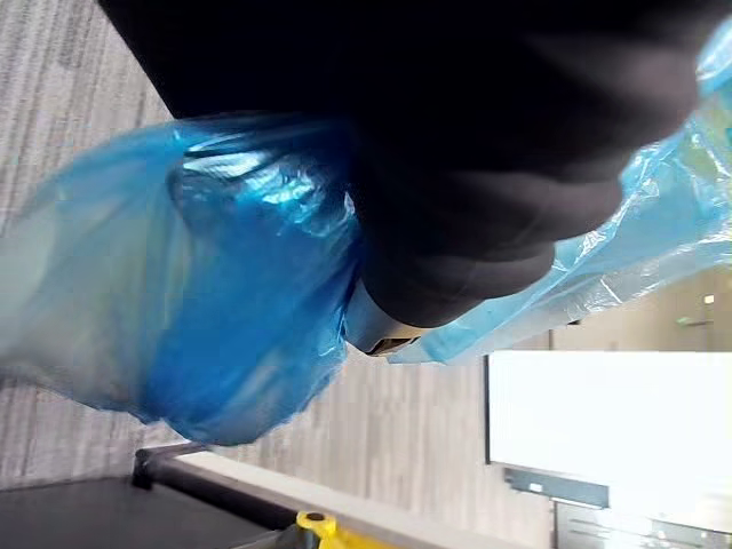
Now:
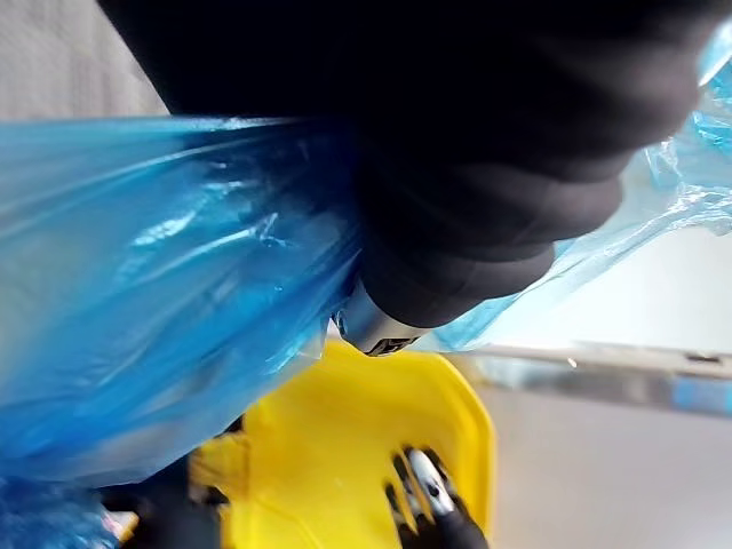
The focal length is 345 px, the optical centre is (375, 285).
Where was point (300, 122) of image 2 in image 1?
moved
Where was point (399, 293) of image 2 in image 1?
on the gripper
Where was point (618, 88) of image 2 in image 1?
on the gripper
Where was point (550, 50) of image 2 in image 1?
on the gripper
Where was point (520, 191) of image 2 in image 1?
on the gripper
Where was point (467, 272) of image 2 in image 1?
on the gripper
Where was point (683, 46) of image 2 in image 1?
on the gripper
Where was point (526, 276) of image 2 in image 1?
on the gripper
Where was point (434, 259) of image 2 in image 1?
on the gripper
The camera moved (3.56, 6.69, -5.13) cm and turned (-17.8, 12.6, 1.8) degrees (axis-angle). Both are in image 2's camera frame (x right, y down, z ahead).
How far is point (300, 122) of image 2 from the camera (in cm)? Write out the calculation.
Match in image 1: it moved, so can't triangulate
Depth: about 8.7 cm
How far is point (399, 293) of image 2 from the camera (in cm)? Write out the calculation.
Match in image 1: it moves with the camera, so can't triangulate
Depth: about 10.2 cm
